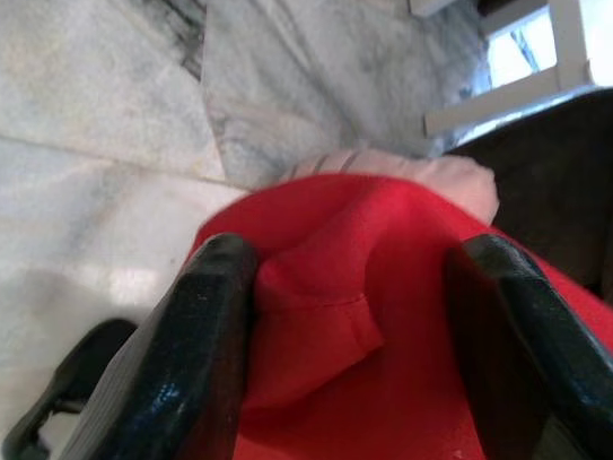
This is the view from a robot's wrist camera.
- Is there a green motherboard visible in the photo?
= No, there is not.
- Estimate the distance that separates point <280, 49> and point <321, 374>. (in centimeters) Number only.
= 78.4
- Can you estimate how far the red cloth at <371, 332> is from point <548, 74>? (in centimeters) Number only.
= 83.1
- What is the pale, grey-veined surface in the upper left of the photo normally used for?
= It is normally used as a floor for people to walk on.
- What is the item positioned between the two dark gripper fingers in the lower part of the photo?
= A piece of red fabric.
